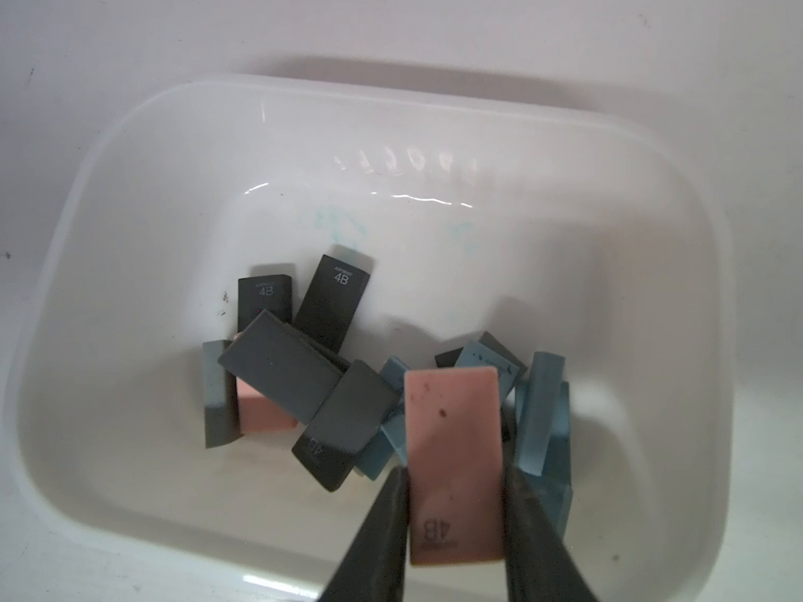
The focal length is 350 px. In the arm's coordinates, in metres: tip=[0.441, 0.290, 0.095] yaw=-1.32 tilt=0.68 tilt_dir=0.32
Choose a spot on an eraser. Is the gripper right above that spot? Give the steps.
Eraser: pixel (451, 419)
Where the gripper would land: (454, 485)
Error right in the picture ≈ 0.000 m
Error up in the picture ≈ 0.016 m
Picture right, in the arm's axes = (cos(yaw), sin(yaw)) = (cos(-1.32), sin(-1.32)) = (0.248, -0.969)
Picture up, in the arm's axes = (-sin(yaw), cos(yaw)) = (0.969, 0.248)
Move = error right * picture right + error up * picture up = 0.000 * (0.248, -0.969) + 0.016 * (0.969, 0.248) = (0.016, 0.004) m
Goal = tip + move = (0.441, 0.290) + (0.016, 0.004) = (0.457, 0.294) m
Length of the move = sqrt(0.016^2 + 0.004^2) = 0.016 m
Lined up (within 0.02 m)? 0.016 < 0.02, so yes
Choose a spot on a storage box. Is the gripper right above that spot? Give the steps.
Storage box: pixel (127, 201)
Where the gripper would land: (454, 485)
Error right in the picture ≈ -0.143 m
Error up in the picture ≈ 0.092 m
Picture right, in the arm's axes = (cos(yaw), sin(yaw)) = (cos(-1.32), sin(-1.32)) = (0.248, -0.969)
Picture up, in the arm's axes = (-sin(yaw), cos(yaw)) = (0.969, 0.248)
Move = error right * picture right + error up * picture up = -0.143 * (0.248, -0.969) + 0.092 * (0.969, 0.248) = (0.054, 0.161) m
Goal = tip + move = (0.441, 0.290) + (0.054, 0.161) = (0.495, 0.451) m
Length of the move = sqrt(0.054^2 + 0.161^2) = 0.170 m
Lined up (within 0.02 m)? 0.170 >= 0.02, so no
